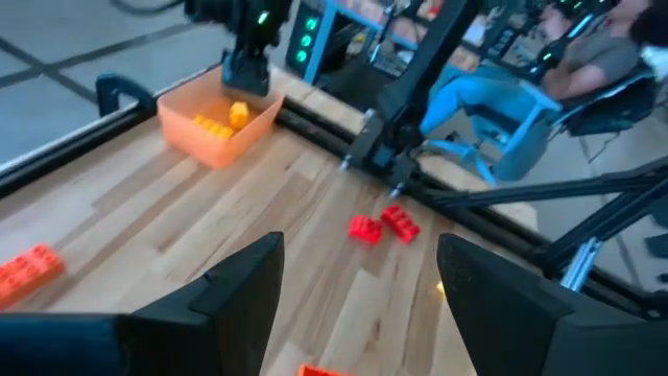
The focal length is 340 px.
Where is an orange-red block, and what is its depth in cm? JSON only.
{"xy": [31, 271], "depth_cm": 32.8}
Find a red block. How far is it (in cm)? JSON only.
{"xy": [395, 217], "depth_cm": 55.7}
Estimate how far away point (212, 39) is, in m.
2.585
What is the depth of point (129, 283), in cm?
37.0
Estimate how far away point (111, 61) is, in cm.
201.5
